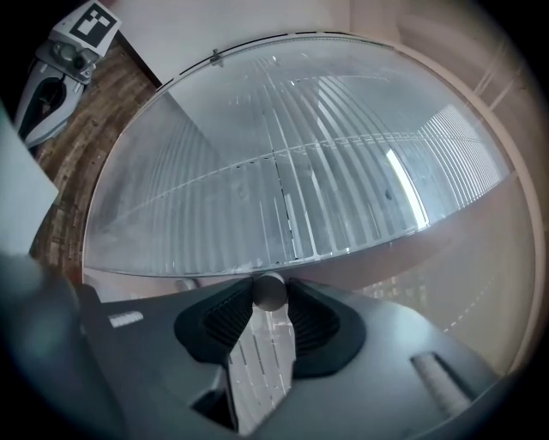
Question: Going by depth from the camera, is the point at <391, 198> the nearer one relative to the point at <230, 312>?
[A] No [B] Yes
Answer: A

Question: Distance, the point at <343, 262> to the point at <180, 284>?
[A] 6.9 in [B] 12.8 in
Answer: A

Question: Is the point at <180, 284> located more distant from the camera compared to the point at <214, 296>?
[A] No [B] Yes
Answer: B

